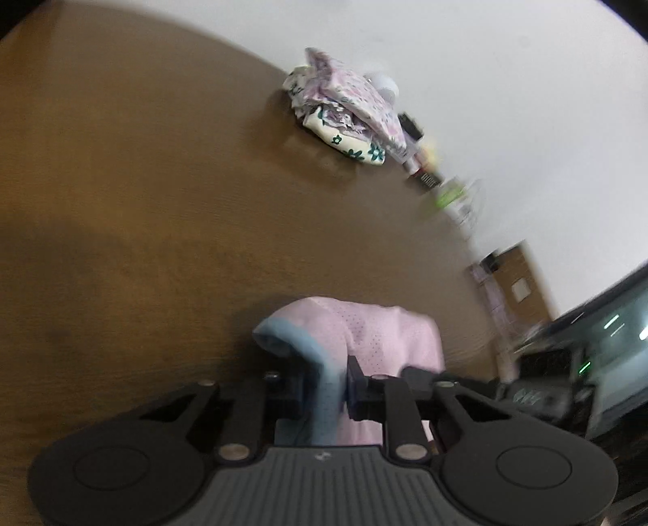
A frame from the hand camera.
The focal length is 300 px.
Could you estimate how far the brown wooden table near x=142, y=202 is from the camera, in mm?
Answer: Close to 141 mm.
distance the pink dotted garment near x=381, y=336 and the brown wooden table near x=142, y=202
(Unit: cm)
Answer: 17.0 cm
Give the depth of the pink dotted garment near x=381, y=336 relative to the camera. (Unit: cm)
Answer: Approximately 19.7 cm.
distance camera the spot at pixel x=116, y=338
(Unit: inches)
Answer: Its depth is about 4.1 in.
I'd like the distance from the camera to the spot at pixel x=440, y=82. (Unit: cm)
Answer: Roughly 56.1 cm from the viewpoint.
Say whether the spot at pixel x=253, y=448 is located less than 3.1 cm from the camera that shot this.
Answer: no
